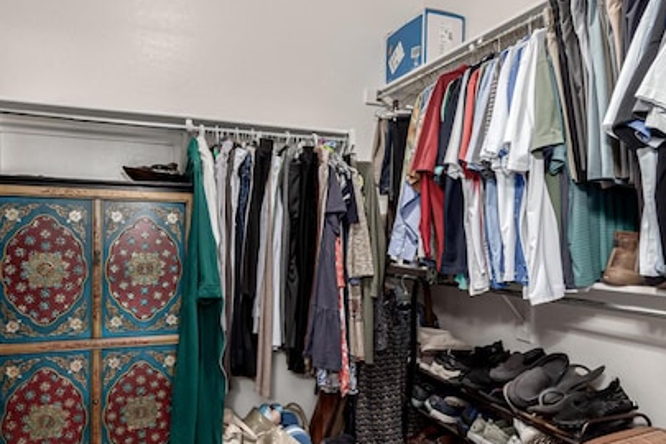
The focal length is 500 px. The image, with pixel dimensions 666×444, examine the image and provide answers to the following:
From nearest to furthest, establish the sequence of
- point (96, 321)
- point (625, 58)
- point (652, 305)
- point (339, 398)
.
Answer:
1. point (625, 58)
2. point (652, 305)
3. point (96, 321)
4. point (339, 398)

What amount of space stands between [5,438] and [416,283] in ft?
6.30

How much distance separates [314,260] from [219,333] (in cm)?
56

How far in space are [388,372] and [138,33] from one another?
2151mm

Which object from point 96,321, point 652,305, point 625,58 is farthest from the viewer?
point 96,321

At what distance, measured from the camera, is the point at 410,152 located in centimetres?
229

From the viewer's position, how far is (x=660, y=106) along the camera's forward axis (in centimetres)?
121

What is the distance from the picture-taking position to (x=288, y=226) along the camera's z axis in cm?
241

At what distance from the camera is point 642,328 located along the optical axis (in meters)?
1.83

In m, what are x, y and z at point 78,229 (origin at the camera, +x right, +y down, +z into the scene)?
(-1.06, 0.03, 2.05)

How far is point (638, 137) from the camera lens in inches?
51.8

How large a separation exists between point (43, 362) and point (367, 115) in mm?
2167

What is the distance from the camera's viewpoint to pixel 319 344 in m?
2.31

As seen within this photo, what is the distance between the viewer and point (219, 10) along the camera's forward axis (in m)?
2.76

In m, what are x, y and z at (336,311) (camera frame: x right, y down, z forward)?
(0.01, 0.42, 2.32)

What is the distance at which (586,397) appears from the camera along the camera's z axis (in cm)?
174

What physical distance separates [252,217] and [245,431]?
106 cm

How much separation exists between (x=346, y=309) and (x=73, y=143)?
158cm

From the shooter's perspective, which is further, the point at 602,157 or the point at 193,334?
the point at 193,334

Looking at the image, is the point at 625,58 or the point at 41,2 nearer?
the point at 625,58

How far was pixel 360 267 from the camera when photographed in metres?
2.40

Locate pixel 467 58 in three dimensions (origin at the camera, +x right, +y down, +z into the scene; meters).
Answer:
(0.63, -0.76, 2.43)

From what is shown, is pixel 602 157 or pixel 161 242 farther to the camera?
pixel 161 242
